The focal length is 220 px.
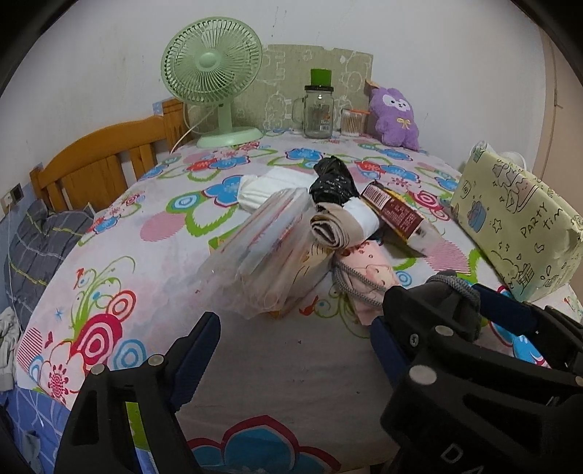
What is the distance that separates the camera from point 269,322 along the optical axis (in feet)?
0.429

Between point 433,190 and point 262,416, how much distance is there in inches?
14.23

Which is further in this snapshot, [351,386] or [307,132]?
[307,132]

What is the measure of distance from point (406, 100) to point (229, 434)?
2.563 ft

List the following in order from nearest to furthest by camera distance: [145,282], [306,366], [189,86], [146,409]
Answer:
1. [146,409]
2. [306,366]
3. [145,282]
4. [189,86]

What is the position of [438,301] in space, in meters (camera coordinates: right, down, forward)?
(0.073, 0.024, 0.095)

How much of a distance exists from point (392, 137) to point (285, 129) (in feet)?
1.002

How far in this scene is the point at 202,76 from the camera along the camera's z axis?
31.1 cm

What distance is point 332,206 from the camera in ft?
0.500

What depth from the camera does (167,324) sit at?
125 millimetres

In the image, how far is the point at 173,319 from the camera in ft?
0.421

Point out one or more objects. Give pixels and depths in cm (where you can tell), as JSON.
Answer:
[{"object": "black plastic bag", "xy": [332, 182], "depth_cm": 20.9}, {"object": "swab tub", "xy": [353, 122], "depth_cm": 52.8}, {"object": "pink cartoon pouch", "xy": [368, 277], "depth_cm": 14.5}, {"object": "purple plush", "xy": [395, 117], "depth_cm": 47.3}, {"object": "clear plastic packet", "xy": [266, 255]}, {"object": "green fan", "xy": [215, 80], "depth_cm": 32.7}]

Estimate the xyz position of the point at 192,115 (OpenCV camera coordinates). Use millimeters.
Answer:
(-309, -425, 537)

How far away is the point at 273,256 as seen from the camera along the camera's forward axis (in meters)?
0.120

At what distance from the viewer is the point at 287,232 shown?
0.433 feet

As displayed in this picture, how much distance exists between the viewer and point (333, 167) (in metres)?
0.219

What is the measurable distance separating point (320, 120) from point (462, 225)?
409 millimetres
